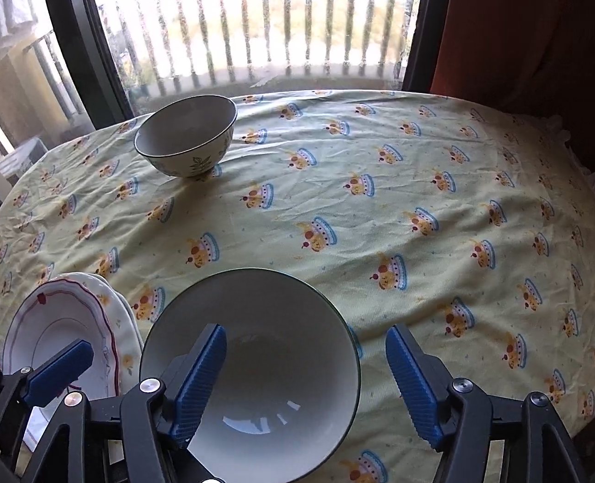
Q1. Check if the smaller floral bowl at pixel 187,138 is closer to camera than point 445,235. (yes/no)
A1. no

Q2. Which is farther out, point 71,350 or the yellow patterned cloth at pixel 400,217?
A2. the yellow patterned cloth at pixel 400,217

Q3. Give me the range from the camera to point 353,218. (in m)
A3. 0.297 m

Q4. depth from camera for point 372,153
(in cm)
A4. 35.7 cm

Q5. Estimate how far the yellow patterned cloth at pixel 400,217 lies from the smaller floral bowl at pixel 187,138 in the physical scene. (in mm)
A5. 278 mm

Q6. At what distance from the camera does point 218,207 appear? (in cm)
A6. 30.8 cm

